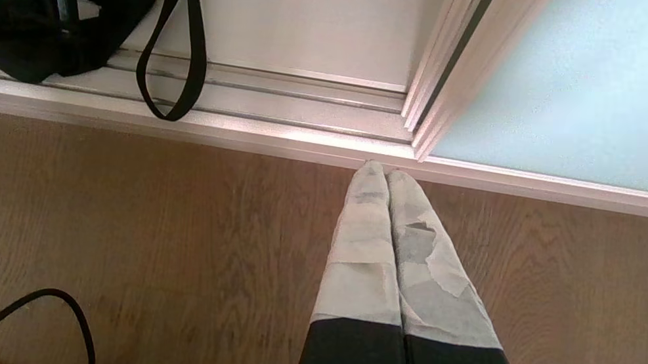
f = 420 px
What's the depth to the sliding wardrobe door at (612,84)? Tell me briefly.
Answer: Maybe 30.4 centimeters.
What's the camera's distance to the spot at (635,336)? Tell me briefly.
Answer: The camera is 60.8 centimeters from the spot at (635,336).
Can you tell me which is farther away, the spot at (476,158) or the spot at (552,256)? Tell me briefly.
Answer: The spot at (552,256) is farther.
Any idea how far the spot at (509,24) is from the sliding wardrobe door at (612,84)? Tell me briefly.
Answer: About 11.1 centimeters, straight-line.
